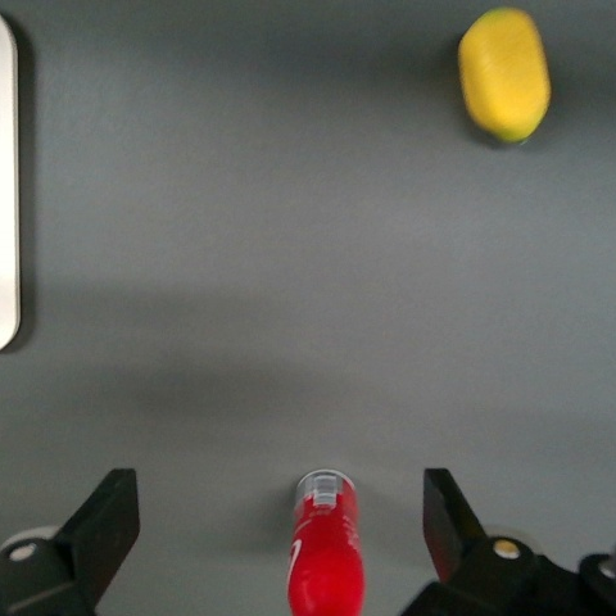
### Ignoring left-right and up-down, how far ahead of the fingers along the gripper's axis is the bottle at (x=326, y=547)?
0.164 m ahead.

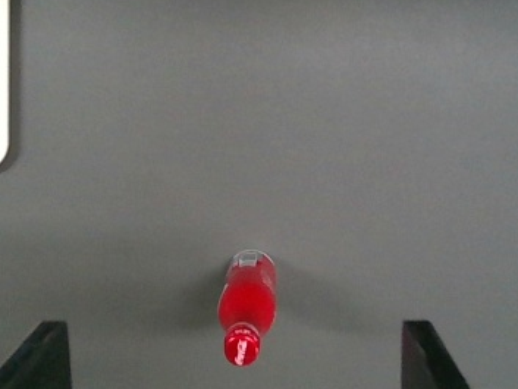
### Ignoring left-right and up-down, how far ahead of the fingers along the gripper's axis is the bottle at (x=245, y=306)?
0.319 m ahead.

